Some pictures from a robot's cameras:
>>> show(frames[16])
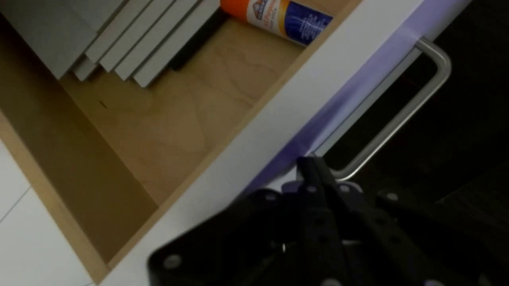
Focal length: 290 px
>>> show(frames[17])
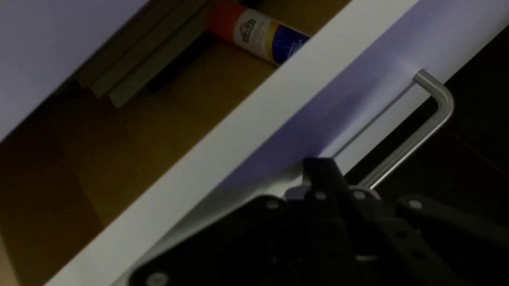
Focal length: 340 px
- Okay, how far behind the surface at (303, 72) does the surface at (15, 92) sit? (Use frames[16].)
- About 10.6 centimeters.
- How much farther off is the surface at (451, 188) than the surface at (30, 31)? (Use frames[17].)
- About 77.7 centimeters.
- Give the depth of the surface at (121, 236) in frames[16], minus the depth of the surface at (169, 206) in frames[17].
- 6.9 centimeters.
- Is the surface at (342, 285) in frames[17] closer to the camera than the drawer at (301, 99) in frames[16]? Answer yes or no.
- Yes.
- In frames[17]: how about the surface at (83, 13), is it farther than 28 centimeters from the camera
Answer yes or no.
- No.
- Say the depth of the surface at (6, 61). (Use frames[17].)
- About 12.6 centimeters.
